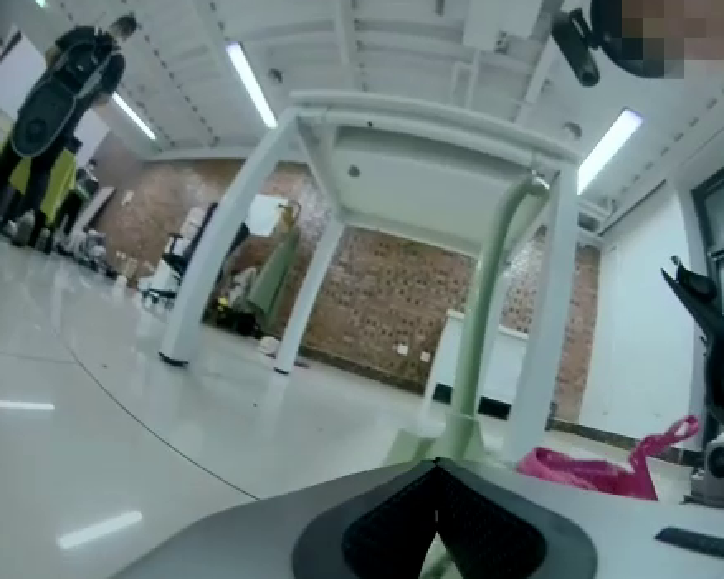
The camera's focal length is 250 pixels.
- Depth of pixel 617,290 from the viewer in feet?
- ~6.1 feet
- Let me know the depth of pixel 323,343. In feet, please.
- ~8.7 feet
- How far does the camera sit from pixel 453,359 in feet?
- ~6.3 feet
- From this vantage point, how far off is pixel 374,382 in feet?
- ~6.6 feet
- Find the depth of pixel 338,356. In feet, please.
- ~8.4 feet
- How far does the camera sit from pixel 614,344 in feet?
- ~5.5 feet
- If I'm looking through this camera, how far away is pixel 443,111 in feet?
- ~1.8 feet
